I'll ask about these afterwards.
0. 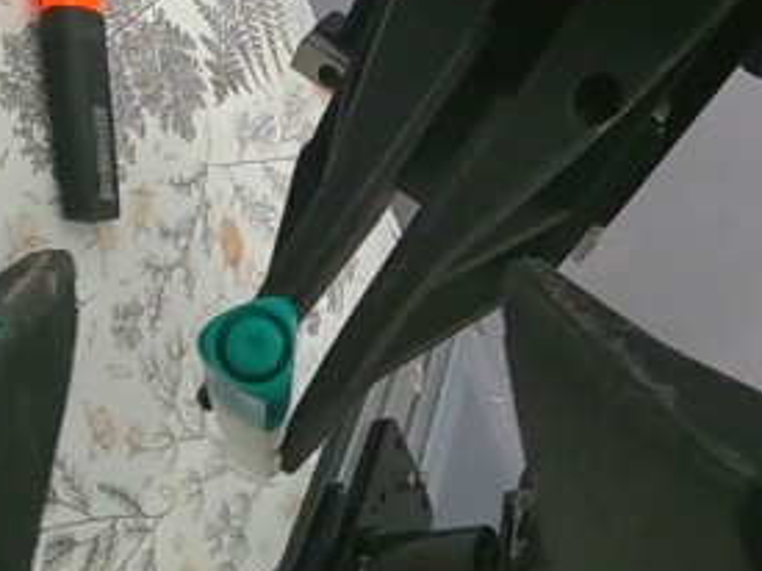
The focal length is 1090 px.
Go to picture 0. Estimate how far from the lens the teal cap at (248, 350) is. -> approx. 13.1cm
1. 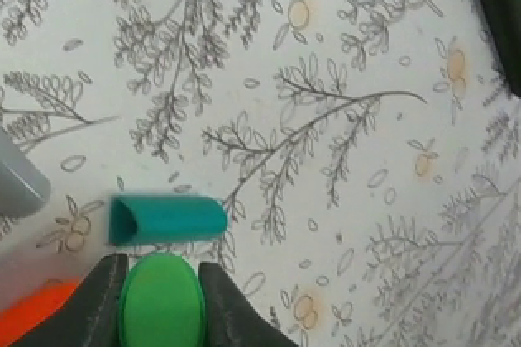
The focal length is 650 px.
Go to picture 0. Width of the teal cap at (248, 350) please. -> approx. 1.1cm
